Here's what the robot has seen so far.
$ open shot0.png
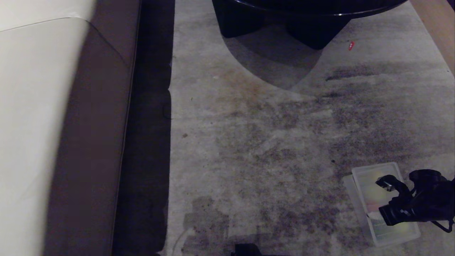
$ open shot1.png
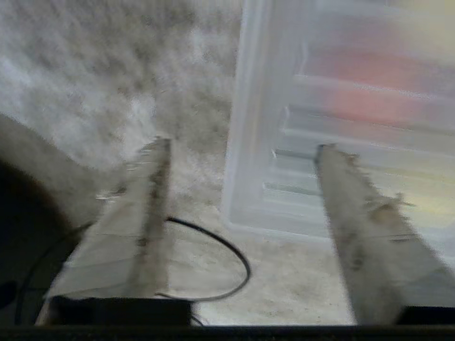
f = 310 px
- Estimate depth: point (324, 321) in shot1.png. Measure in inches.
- About 24.2 inches.
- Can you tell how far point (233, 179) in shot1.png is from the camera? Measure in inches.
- About 13.6 inches.
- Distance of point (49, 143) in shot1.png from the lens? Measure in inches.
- About 13.9 inches.
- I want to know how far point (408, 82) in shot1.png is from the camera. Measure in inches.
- About 9.2 inches.
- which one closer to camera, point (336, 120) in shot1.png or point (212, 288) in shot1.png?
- Point (336, 120) in shot1.png.
